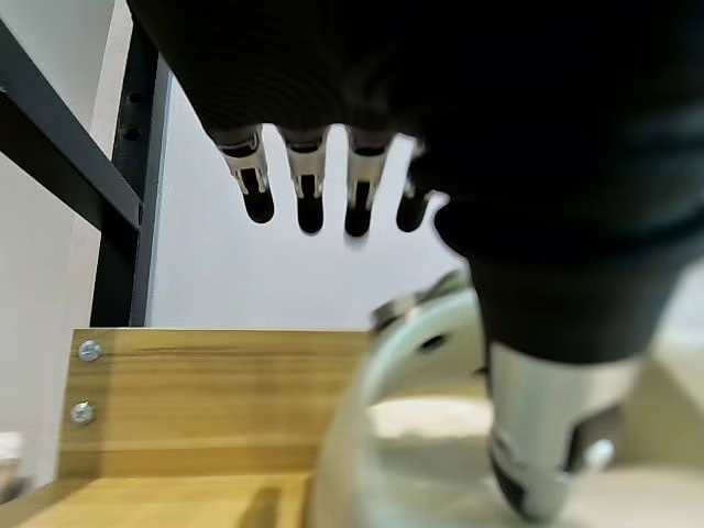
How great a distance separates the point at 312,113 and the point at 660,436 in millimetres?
180

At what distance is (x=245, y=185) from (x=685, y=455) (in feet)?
0.71

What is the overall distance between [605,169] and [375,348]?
0.08 metres

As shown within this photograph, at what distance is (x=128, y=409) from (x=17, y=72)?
0.10 m

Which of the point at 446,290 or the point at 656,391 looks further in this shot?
the point at 656,391

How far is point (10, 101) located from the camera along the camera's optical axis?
80 mm

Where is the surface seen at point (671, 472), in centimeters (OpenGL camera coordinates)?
(11.8, -7.1, -12.9)

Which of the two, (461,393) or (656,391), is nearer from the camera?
(461,393)

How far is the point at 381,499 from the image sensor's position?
0.281 feet

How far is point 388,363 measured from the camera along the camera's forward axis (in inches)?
4.35

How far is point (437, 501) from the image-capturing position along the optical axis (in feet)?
0.29

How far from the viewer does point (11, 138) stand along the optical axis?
9.1cm

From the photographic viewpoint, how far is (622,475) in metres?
0.12

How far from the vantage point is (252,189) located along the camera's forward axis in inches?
6.36

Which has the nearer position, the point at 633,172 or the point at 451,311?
the point at 633,172

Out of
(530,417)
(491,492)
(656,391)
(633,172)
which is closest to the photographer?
(633,172)

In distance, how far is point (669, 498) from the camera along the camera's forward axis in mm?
121

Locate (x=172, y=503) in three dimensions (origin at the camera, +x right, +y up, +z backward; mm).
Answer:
(-47, -55, -87)

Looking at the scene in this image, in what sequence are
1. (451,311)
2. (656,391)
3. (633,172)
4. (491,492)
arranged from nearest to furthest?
(633,172) < (491,492) < (451,311) < (656,391)

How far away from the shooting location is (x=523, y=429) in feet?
0.24

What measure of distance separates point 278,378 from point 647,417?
15.2 cm

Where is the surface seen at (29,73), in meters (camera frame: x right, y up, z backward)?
(-0.088, 0.057, -0.090)
